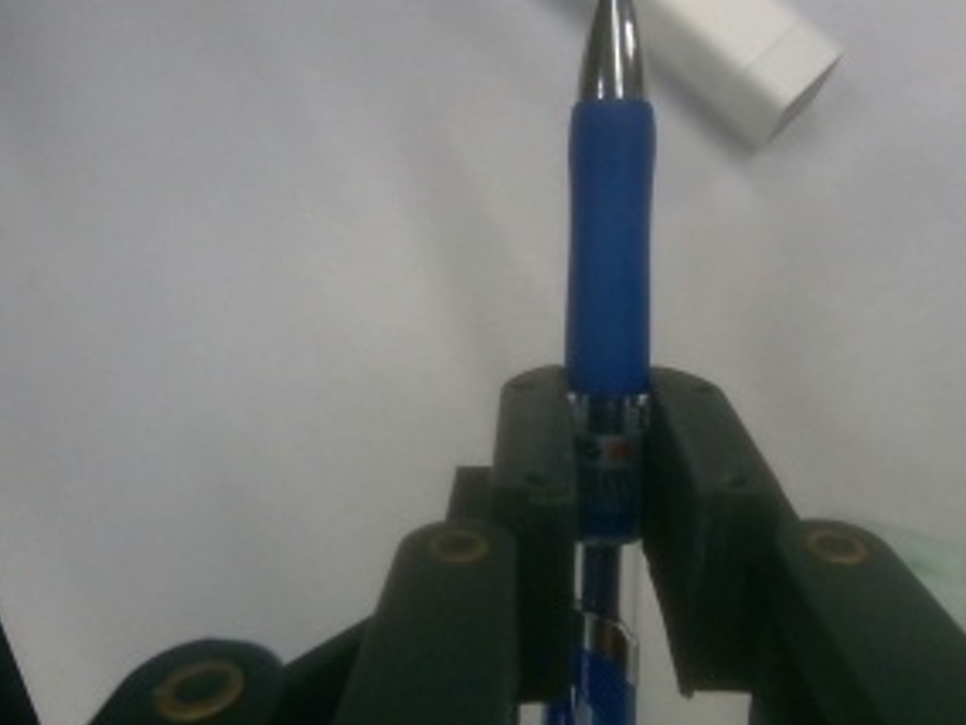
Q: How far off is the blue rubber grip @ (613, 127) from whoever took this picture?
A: Roughly 8.5 cm
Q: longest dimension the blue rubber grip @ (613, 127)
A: Roughly 3.3 cm
